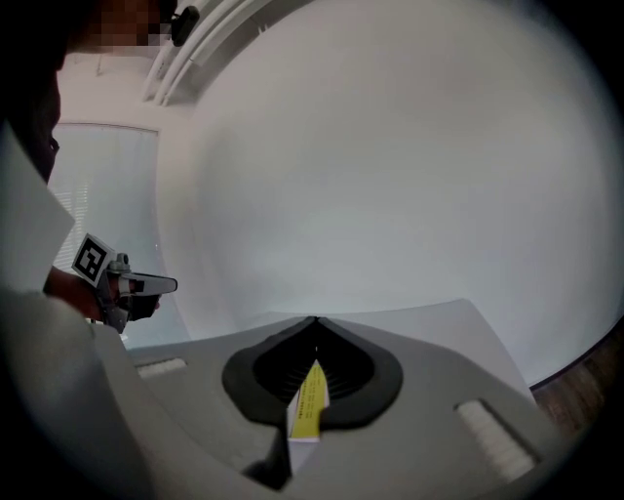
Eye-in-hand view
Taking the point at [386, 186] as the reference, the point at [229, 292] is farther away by 35 centimeters.
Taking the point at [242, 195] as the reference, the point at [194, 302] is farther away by 22 centimeters.
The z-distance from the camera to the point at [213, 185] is 67 centimeters.
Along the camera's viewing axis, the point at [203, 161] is 67 centimeters out.
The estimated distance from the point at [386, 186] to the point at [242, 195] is 57 centimeters.
